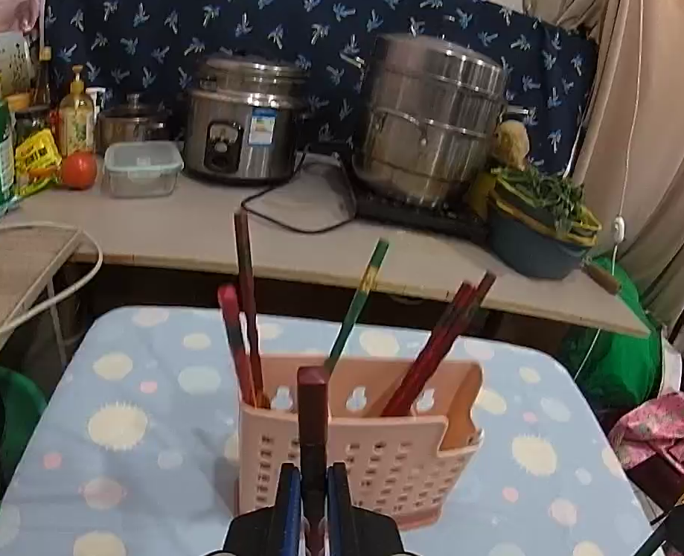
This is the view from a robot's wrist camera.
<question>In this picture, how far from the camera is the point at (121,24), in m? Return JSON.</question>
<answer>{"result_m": 0.94}</answer>
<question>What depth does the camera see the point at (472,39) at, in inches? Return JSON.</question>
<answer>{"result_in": 41}</answer>
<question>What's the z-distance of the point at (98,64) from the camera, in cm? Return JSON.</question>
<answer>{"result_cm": 99}</answer>
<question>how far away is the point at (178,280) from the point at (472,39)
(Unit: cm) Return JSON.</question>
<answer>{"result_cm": 93}</answer>
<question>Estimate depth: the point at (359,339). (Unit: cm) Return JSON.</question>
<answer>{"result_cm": 60}</answer>
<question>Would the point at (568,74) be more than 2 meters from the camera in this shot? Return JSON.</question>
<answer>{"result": false}</answer>
